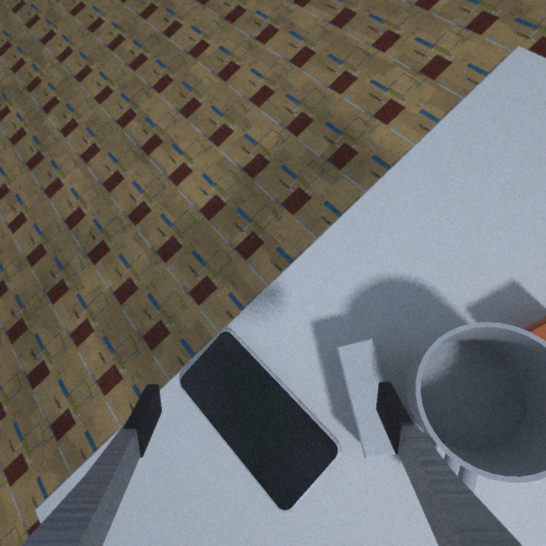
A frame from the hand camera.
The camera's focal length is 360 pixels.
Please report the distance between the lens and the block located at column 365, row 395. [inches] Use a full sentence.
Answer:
The block located at column 365, row 395 sits 10.3 in from the camera.
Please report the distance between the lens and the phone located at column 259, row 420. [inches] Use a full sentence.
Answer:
The phone located at column 259, row 420 sits 12.3 in from the camera.
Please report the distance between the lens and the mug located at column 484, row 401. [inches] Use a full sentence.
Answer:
The mug located at column 484, row 401 sits 10.8 in from the camera.
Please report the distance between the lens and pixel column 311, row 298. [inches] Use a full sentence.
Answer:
Pixel column 311, row 298 sits 13.4 in from the camera.
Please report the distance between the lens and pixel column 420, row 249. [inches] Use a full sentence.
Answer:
Pixel column 420, row 249 sits 12.8 in from the camera.
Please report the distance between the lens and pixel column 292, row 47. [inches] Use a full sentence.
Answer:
Pixel column 292, row 47 sits 50.8 in from the camera.
